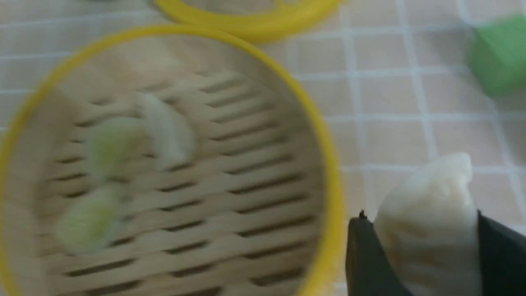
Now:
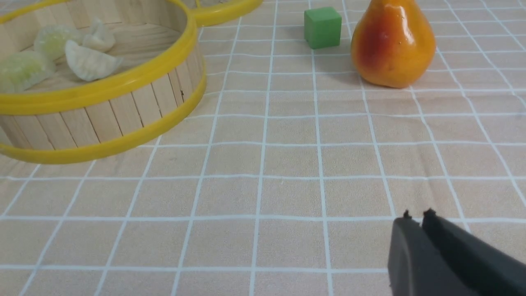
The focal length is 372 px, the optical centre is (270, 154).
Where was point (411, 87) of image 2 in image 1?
out of view
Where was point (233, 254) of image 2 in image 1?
out of view
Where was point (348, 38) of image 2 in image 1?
out of view
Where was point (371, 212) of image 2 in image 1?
out of view
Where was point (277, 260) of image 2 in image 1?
out of view
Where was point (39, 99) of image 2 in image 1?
out of view
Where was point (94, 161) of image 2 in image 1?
out of view
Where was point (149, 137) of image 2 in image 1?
out of view
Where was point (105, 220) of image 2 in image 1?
out of view
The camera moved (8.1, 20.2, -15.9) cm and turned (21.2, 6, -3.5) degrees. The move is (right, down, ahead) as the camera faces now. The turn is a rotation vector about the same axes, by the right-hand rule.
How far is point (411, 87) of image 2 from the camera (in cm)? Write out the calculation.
Same point in image 1: out of view, so can't triangulate
Depth ≈ 38.3 cm
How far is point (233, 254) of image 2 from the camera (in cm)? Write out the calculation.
Same point in image 1: out of view, so can't triangulate
Depth ≈ 25.0 cm
